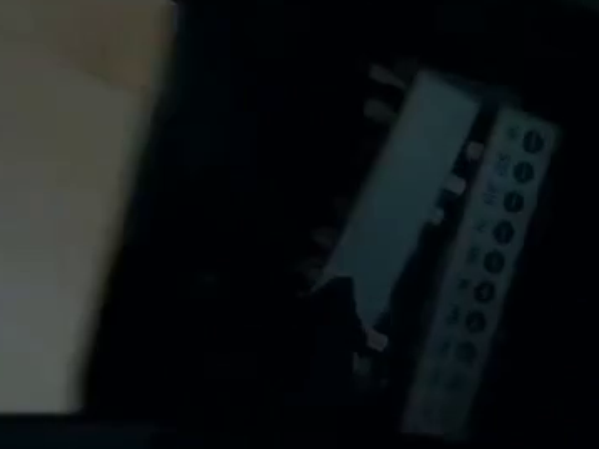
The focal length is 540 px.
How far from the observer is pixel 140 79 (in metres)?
0.204

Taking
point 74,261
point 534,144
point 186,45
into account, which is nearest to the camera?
point 186,45

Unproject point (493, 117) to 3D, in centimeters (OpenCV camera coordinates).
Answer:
(4.2, -2.3, 11.1)

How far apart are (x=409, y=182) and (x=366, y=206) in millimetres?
11

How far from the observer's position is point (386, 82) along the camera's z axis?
0.112 metres

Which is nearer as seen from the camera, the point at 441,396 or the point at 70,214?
the point at 441,396

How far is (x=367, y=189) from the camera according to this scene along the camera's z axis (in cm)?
11.2

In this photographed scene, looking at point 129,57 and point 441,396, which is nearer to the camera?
point 441,396

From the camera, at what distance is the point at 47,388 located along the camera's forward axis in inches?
7.28

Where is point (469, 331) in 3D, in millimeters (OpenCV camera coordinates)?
(37, 23, 112)

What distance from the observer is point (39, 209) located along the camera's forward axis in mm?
193

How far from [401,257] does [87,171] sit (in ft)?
0.418

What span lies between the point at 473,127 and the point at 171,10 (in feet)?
0.464

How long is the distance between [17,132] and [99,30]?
4.5 cm

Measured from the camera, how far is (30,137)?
197 mm

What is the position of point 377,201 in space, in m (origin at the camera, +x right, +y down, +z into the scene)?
(0.017, -0.005, 0.112)

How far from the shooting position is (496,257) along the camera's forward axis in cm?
11.2

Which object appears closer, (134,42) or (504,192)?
(504,192)

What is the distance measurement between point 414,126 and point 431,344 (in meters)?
0.047

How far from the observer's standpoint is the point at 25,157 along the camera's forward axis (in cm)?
19.6

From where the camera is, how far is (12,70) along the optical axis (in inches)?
7.86

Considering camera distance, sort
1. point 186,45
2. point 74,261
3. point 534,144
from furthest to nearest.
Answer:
point 74,261, point 534,144, point 186,45
